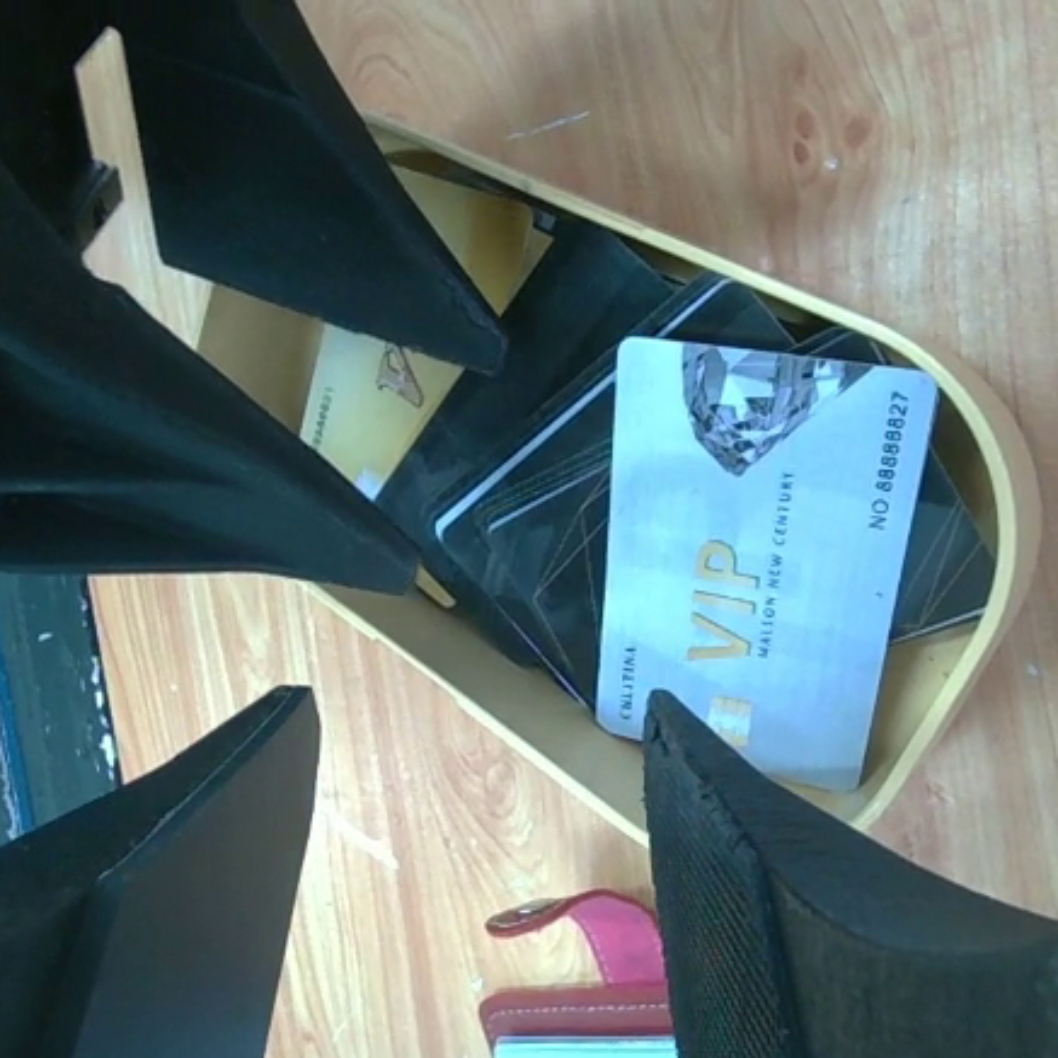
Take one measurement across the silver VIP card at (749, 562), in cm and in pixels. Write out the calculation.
Actual size ~ 5.3 cm
Edges: (608, 544), (898, 582)
Size in pixels = sqrt((898 - 608)**2 + (582 - 544)**2) = 292 px
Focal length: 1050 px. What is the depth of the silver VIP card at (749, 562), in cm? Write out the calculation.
Depth = focal length * actual size / size in pixels = 1050 * 5.3 / 292 = 19.1 cm
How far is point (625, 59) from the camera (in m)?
0.23
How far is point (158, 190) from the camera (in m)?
0.20
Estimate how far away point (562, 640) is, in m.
0.22
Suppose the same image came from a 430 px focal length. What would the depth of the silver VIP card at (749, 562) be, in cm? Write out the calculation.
Depth = focal length * actual size / size in pixels = 430 * 5.3 / 292 = 7.8 cm
